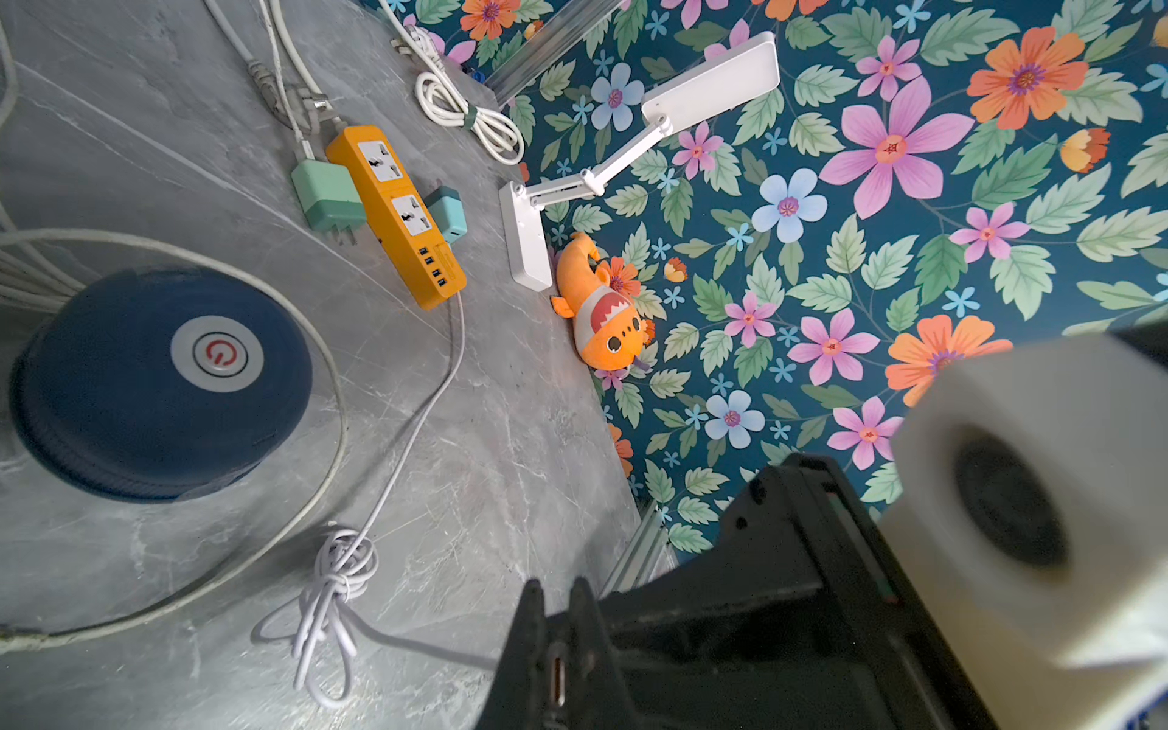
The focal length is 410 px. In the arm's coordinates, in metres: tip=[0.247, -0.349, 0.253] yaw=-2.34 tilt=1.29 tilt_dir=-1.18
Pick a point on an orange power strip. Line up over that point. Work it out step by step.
Orange power strip: pixel (398, 215)
Spot straight below the gripper: (187, 639)
Gap right in the image ~ 0.013 m
Gap up in the image ~ 0.306 m
Image right, in the arm's axes = (cos(yaw), sin(yaw)) = (cos(-2.34), sin(-2.34)) = (-0.696, -0.718)
Image up, in the arm's axes = (-sin(yaw), cos(yaw)) = (0.718, -0.696)
Move = gap right * image right + gap up * image up = 0.013 * (-0.696, -0.718) + 0.306 * (0.718, -0.696) = (0.211, -0.222) m
Goal = tip + move = (0.247, -0.349) + (0.211, -0.222) = (0.458, -0.571) m
Length of the move = sqrt(0.211**2 + (-0.222)**2) = 0.306 m
Already lined up (within 0.02 m)? 0.306 >= 0.02, so no
